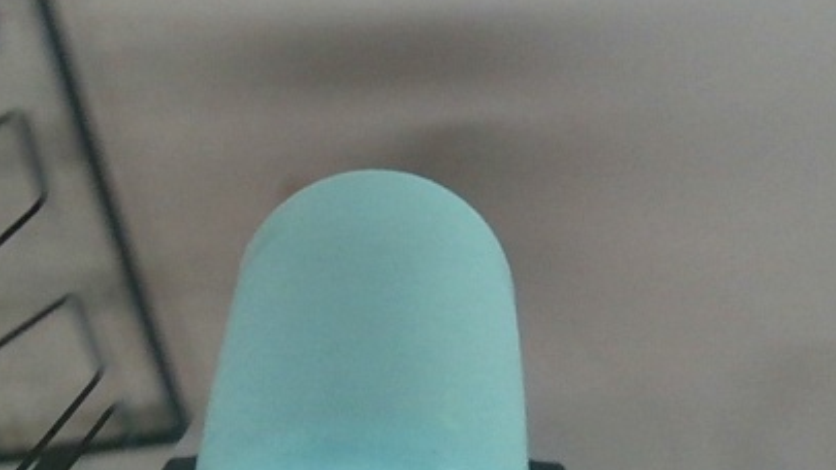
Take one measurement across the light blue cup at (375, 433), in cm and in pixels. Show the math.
Real span ≈ 5.8 cm
Edge pixels: (203, 433), (525, 433)
Span in pixels = 525 - 203 = 322 px
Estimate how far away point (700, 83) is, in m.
0.333
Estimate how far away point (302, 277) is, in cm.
16.8
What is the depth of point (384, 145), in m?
0.349
